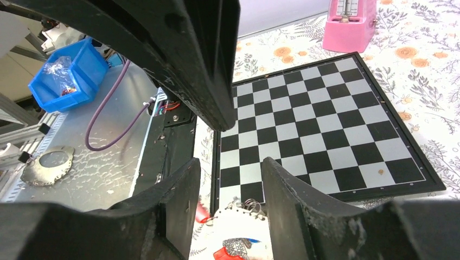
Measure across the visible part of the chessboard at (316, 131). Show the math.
True span ~ 31.2 cm
Edge pixels: (215, 145), (401, 121)
Apparent span = sqrt((401 - 215)**2 + (145 - 121)**2) = 188 px
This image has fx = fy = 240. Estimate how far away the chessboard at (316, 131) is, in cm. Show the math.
Distance = focal length * true span / apparent span = 240 * 31.2 / 188 = 39.8 cm
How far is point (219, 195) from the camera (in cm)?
38.0
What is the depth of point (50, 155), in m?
0.627
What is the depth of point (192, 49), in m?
0.103
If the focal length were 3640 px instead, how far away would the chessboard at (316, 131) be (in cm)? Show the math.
Distance = focal length * true span / apparent span = 3640 * 31.2 / 188 = 604.1 cm
